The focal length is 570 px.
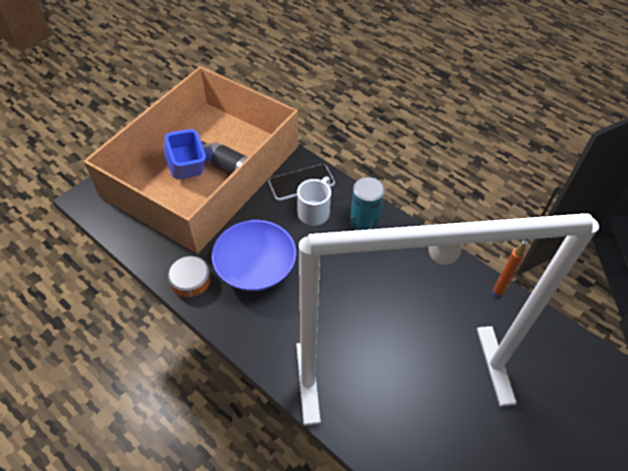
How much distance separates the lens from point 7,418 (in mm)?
1668

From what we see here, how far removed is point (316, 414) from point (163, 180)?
68.3 cm

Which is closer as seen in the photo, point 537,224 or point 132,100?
point 537,224

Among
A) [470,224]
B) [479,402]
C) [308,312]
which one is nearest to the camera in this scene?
[470,224]

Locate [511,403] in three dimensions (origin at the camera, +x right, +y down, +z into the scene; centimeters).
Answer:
(36.6, 31.2, 106.2)

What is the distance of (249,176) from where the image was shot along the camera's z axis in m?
1.31

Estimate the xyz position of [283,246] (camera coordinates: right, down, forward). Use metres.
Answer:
(-0.067, 0.025, 1.251)

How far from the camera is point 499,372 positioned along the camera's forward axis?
3.598 ft

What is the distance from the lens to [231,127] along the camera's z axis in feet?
4.92

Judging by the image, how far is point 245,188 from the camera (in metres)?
1.32

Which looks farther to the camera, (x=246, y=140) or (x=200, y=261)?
(x=246, y=140)

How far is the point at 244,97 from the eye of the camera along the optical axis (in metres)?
1.44

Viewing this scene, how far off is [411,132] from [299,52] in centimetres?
71.8

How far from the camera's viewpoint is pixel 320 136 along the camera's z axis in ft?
7.80

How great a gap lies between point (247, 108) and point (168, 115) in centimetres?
19.9

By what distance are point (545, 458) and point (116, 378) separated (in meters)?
1.25

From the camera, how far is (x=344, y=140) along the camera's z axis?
7.758 feet
